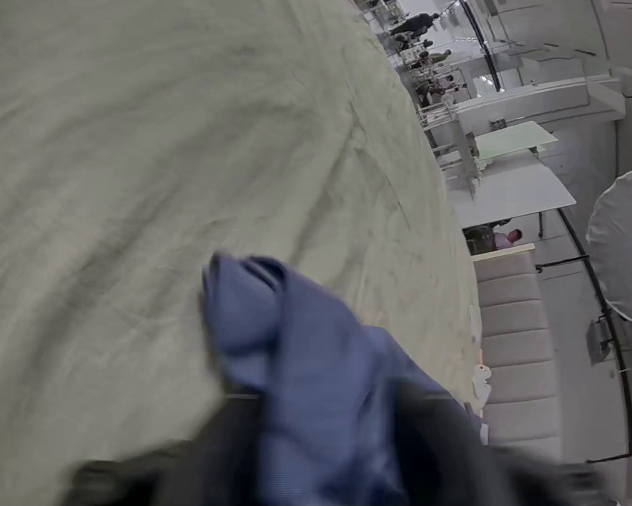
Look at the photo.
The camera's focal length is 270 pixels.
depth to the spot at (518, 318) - 95.6 cm
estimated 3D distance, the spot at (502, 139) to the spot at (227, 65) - 473.4 cm
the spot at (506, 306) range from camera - 103.2 cm
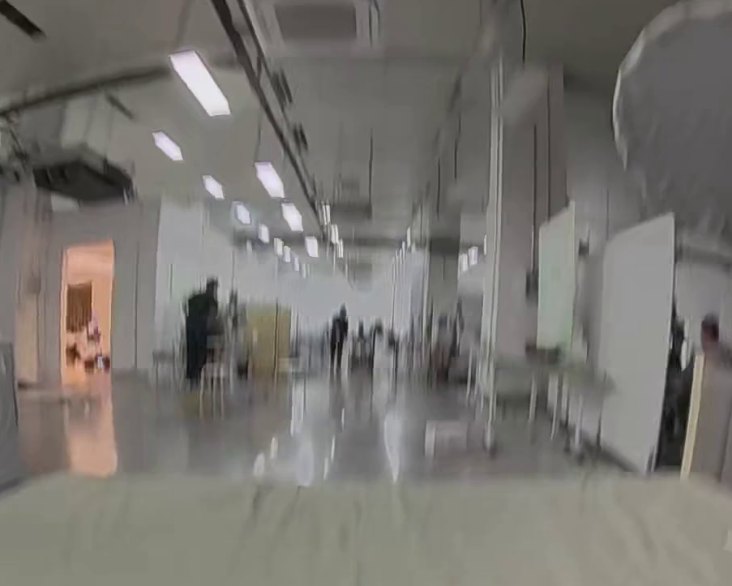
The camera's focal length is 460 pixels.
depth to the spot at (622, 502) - 92.0 cm
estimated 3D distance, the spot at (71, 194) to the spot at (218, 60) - 370.5 cm
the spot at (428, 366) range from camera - 758.5 cm
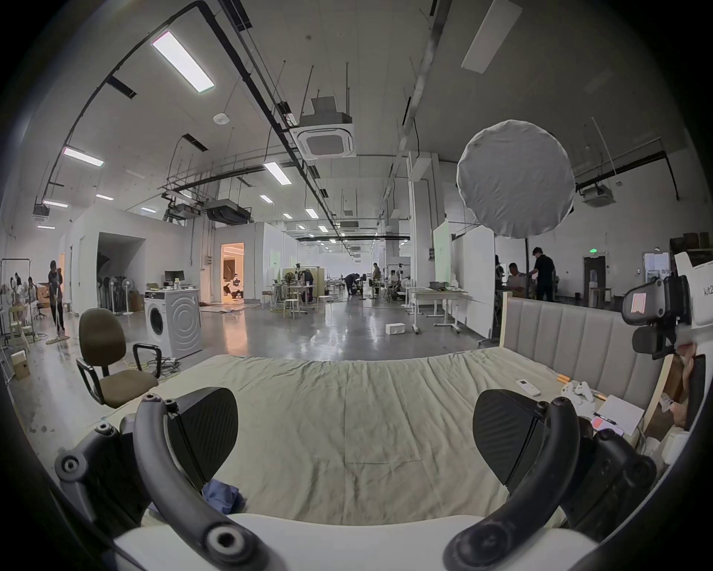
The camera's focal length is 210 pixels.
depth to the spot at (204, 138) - 419.8 cm
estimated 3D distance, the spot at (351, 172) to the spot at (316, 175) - 137.6 cm
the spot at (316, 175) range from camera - 745.9 cm
